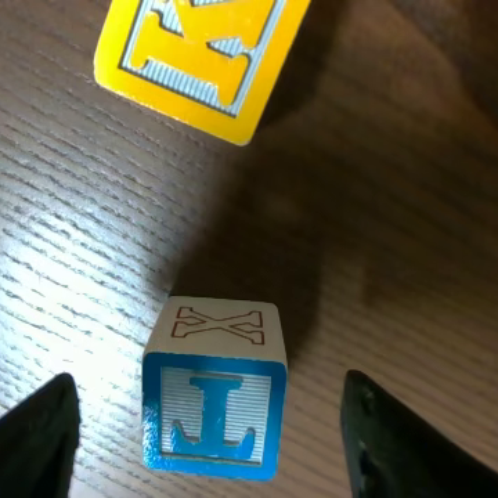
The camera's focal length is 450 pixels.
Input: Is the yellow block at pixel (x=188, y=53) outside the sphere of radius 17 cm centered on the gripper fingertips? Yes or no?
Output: no
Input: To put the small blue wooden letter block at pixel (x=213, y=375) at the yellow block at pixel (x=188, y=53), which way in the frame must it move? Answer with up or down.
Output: up
